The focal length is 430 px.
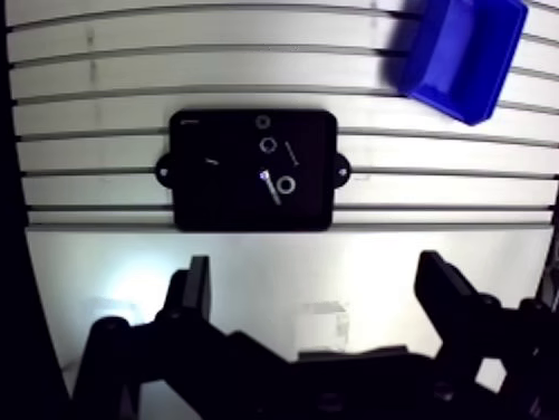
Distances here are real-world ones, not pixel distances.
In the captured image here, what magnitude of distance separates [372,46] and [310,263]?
29.1cm

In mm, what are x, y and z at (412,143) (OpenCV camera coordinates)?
(173, -86, 534)

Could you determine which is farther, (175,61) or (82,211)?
(82,211)

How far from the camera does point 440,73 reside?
0.503 m

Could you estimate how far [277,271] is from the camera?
0.572 meters

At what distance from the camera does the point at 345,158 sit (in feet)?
1.731

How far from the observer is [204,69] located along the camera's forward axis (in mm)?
483

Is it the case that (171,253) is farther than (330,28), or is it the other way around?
(171,253)

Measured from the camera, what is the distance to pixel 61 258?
54.0 centimetres

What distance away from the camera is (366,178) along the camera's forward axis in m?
0.546

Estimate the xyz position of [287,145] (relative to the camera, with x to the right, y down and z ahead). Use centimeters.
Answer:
(1.0, -7.8, 51.8)

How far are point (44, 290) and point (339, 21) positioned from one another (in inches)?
21.62

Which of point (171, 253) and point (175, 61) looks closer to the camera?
point (175, 61)

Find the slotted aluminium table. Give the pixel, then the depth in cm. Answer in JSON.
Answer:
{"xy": [104, 111], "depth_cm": 49.0}

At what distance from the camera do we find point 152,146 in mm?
512

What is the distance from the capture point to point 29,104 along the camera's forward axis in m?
0.477

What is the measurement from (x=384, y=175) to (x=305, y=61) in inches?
6.98

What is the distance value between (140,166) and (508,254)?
0.548 m
